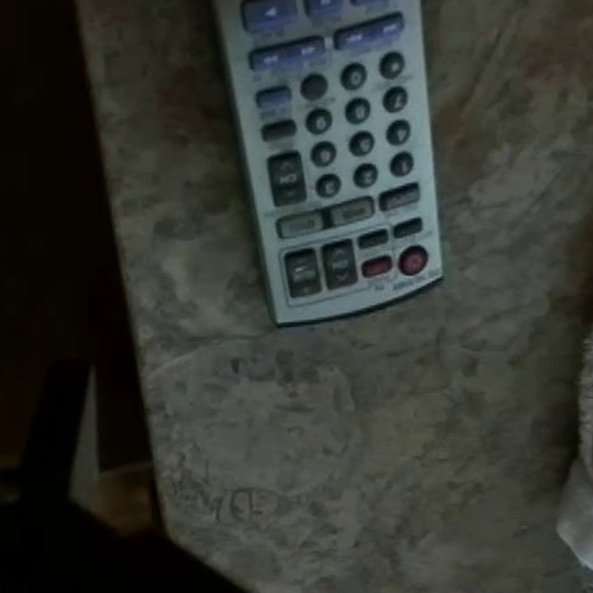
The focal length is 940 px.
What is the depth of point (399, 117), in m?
0.238
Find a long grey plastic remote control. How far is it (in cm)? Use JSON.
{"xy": [335, 91], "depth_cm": 23.1}
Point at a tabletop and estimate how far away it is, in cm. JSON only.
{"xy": [284, 472], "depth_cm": 29.7}
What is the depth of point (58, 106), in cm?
79.1
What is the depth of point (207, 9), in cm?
23.8
